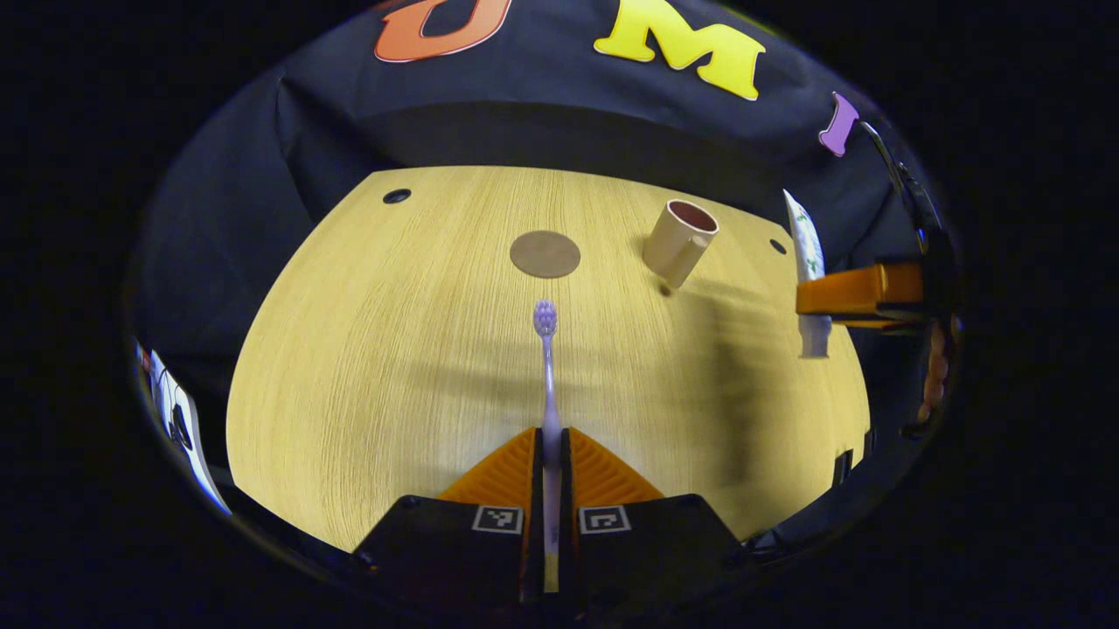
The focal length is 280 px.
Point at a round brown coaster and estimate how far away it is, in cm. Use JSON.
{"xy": [545, 253], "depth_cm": 34.7}
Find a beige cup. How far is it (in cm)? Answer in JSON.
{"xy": [676, 240], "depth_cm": 29.7}
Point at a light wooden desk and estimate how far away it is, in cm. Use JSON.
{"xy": [393, 349], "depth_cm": 24.8}
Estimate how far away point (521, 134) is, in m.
0.434
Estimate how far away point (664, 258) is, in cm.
32.6
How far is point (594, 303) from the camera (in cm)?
31.3
